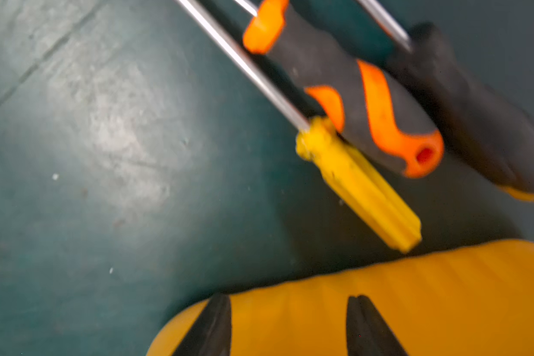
To carry the orange-and-black handle seen at (378, 117) over to the screwdriver seen at (491, 131), should the arm head toward the left side of the frame?

no

Suppose a detector swapped the horizontal pixel positions of the screwdriver seen at (491, 131) and the orange-and-black handle seen at (378, 117), with x growing rightward. Would the x-value it gives the orange-and-black handle seen at (378, 117) be too large or too small?

too large

